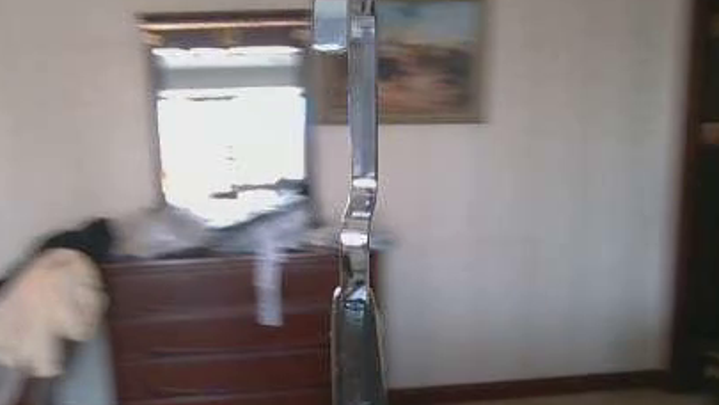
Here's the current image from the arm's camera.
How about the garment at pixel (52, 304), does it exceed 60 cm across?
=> no
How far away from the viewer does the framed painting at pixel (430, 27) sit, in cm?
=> 323.3 cm
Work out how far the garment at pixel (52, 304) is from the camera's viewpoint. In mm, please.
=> 2535 mm
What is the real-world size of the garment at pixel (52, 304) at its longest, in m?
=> 0.491 m
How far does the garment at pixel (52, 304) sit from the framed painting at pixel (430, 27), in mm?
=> 2078 mm
